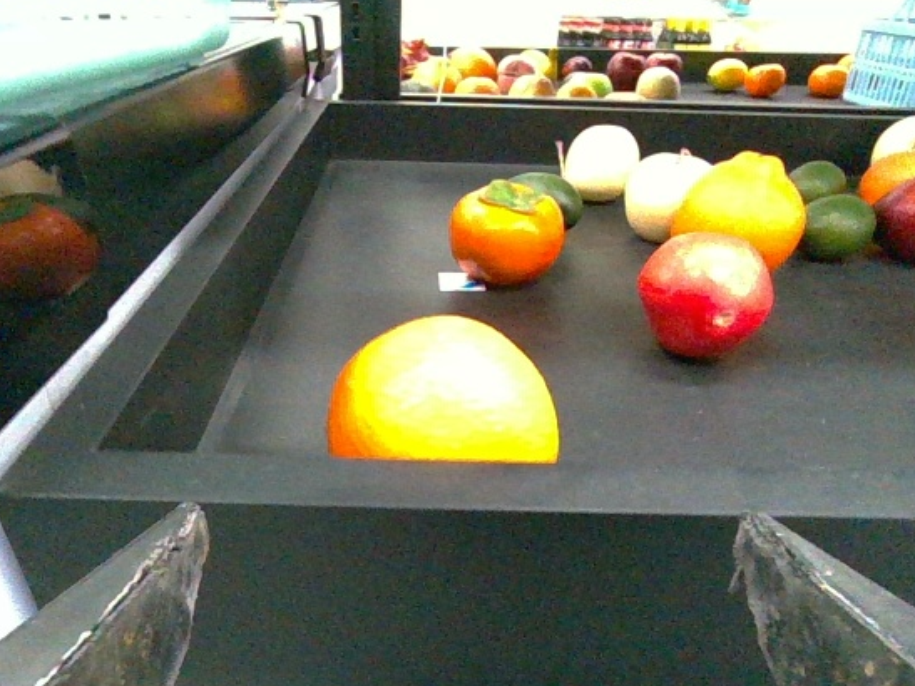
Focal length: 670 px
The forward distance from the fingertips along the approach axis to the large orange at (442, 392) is 117 mm.
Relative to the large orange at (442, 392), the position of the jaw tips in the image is lower.
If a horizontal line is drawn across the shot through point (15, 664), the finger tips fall above it.
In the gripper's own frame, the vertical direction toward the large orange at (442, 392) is down.
